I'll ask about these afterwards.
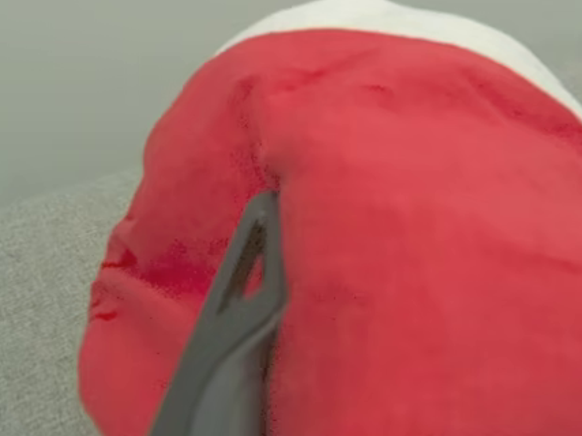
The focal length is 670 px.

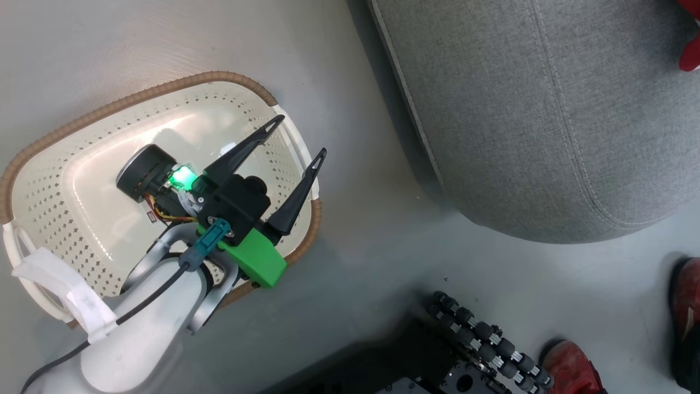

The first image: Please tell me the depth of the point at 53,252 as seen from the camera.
26.7 centimetres
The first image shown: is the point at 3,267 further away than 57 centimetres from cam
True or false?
false
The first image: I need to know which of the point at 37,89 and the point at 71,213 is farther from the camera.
the point at 37,89
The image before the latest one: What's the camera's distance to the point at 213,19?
58.9 centimetres
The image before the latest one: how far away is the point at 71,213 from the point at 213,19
34.6 centimetres
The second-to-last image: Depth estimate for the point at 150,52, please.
57.5 centimetres
